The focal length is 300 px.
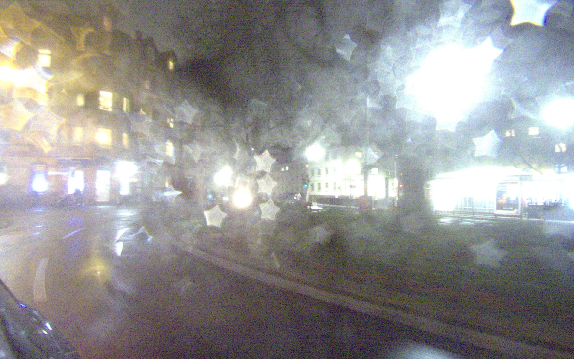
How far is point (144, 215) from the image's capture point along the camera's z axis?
1831cm

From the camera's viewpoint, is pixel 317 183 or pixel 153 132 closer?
pixel 153 132

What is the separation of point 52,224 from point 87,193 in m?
16.9

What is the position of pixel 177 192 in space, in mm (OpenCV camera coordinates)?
(-13477, 1735, 38324)

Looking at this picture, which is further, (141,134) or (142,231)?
(141,134)

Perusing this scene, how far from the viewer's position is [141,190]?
1309 inches

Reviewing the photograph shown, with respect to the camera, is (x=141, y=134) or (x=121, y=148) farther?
(x=141, y=134)

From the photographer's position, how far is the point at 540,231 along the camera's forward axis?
5.80m

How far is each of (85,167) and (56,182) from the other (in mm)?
2915

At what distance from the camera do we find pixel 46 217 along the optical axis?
16.6m

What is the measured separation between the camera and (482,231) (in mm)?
6560

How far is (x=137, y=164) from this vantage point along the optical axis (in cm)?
3191

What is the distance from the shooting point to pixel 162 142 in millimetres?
36186

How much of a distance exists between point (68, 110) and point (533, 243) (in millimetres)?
34555

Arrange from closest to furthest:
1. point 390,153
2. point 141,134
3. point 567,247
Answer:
point 567,247
point 141,134
point 390,153

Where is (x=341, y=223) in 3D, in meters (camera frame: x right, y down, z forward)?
(1.65, 1.23, 8.36)

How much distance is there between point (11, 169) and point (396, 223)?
34635 millimetres

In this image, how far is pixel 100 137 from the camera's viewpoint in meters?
31.3

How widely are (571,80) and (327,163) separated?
5408cm

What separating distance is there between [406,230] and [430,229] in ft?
3.30

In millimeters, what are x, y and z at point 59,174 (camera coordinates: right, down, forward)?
(-20908, -368, 27895)

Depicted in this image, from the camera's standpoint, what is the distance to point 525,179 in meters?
16.7

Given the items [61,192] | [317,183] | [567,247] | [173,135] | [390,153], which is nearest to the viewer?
[567,247]
